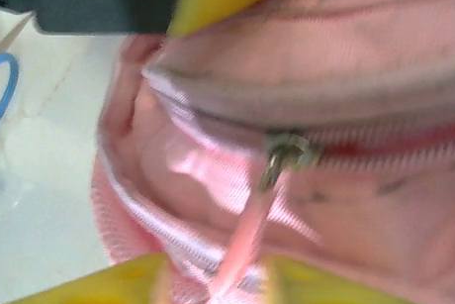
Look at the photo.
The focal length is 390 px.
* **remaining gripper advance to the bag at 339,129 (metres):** 0.018
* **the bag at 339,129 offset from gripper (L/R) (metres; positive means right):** 0.030
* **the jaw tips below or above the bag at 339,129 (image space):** below
